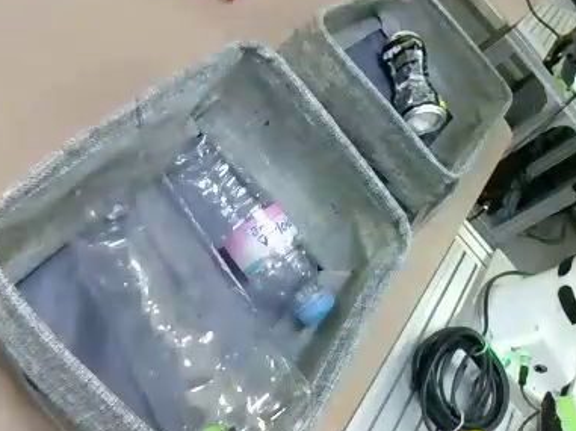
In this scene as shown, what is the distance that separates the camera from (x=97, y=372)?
1.206 ft

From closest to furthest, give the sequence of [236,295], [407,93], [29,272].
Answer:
[29,272]
[236,295]
[407,93]

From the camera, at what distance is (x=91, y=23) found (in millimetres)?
525

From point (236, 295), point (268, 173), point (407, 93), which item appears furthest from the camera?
point (407, 93)

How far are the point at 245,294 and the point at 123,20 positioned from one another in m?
0.32

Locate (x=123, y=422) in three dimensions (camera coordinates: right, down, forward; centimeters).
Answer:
(-9.6, 11.3, 28.6)

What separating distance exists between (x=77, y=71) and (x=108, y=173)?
16.5 cm

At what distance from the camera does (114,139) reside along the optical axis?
1.188 feet

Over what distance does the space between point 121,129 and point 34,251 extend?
10.7 cm

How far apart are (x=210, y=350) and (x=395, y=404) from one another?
0.32 m

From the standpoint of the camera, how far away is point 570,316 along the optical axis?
66.4 cm

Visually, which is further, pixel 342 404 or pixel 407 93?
pixel 407 93

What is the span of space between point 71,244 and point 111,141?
9.3 centimetres

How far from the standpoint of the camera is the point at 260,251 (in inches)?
18.57

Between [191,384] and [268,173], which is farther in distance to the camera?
[268,173]

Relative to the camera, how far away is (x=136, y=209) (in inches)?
17.46

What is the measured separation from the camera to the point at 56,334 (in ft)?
1.21

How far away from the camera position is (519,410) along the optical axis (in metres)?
0.71

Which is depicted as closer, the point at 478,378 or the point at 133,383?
the point at 133,383

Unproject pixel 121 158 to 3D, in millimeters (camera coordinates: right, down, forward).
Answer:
(-122, -44, 391)

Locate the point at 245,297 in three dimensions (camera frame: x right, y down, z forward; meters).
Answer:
(-0.036, 0.067, 0.451)

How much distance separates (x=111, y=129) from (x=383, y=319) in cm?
32.1

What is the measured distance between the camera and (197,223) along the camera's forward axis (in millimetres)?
459
